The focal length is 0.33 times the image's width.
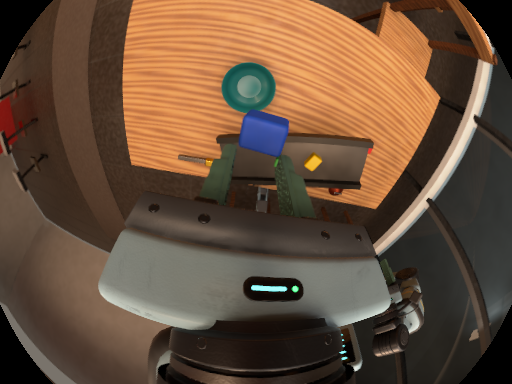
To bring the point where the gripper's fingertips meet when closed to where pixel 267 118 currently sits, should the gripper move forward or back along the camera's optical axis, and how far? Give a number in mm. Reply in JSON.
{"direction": "back", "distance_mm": 24}

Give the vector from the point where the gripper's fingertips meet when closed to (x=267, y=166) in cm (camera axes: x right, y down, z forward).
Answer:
(3.5, -4.9, 36.7)

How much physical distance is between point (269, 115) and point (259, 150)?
32mm

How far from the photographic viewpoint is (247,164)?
0.525 meters

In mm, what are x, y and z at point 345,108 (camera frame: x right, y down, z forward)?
(297, -277, 458)

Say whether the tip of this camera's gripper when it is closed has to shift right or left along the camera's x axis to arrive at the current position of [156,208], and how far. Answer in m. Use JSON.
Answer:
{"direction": "left", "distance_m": 0.038}

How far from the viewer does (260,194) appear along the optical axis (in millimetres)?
1059

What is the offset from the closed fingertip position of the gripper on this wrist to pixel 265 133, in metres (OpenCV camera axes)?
(0.007, -0.016, -0.022)

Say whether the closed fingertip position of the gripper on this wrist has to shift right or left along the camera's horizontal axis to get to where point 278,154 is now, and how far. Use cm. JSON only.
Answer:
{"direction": "right", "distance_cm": 1.8}

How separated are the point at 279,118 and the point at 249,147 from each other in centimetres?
3.6

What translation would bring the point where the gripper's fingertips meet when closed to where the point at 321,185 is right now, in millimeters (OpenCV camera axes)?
(204, 10, 350)

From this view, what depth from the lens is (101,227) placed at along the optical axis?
2367mm

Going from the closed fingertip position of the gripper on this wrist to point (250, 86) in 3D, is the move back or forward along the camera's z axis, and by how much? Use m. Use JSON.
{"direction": "forward", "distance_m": 0.274}

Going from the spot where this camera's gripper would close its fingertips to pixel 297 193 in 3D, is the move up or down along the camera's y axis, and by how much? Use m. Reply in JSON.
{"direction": "down", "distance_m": 0.031}

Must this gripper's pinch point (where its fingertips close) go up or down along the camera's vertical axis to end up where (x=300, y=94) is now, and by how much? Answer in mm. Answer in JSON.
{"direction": "up", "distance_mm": 267}

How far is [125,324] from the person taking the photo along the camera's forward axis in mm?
2165

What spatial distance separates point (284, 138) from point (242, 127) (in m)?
0.035

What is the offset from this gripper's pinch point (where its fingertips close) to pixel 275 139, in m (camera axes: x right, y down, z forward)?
(0.015, -0.012, -0.021)

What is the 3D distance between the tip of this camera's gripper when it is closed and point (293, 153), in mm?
348

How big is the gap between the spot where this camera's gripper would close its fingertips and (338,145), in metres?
0.372
